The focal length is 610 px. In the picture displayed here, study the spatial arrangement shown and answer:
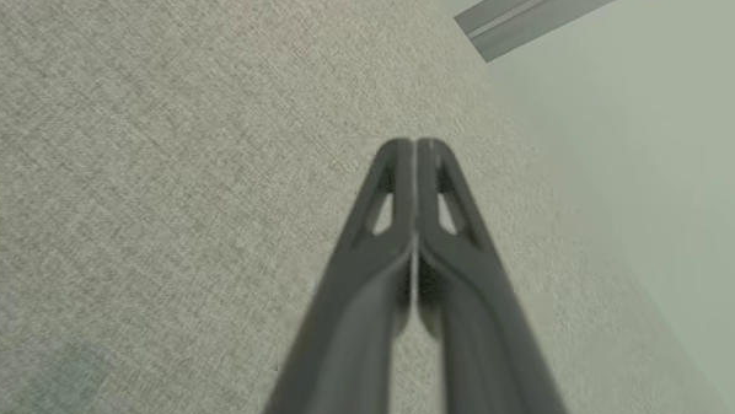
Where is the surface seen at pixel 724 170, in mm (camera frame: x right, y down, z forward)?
(495, -50, 803)

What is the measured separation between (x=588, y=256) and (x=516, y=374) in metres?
0.415

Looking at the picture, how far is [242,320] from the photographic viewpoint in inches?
7.56

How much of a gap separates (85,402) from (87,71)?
9.0cm

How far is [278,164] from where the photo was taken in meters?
0.221

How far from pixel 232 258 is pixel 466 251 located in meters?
0.131

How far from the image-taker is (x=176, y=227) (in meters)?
0.183

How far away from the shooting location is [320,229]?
0.752 ft

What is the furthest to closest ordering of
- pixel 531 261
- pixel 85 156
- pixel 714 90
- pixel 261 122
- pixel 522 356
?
pixel 714 90
pixel 531 261
pixel 261 122
pixel 85 156
pixel 522 356

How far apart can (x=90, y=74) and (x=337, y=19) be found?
13.9cm

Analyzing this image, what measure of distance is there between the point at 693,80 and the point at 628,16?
0.415 feet

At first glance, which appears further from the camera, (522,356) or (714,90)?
(714,90)

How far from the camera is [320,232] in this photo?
228 mm

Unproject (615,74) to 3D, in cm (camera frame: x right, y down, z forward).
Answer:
(32.0, -17.1, 74.3)

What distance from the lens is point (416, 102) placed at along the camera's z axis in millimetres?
316

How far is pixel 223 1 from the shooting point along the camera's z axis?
0.738ft

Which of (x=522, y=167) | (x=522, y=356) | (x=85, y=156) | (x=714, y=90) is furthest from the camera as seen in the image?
(x=714, y=90)

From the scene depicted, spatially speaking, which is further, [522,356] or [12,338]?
[12,338]

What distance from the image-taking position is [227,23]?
0.224m

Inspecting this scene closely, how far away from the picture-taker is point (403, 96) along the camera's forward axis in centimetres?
30.8

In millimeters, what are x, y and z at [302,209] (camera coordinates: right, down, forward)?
(-24, 0, 224)

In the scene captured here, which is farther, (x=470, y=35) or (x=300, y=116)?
(x=470, y=35)

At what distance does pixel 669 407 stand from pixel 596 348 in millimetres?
141
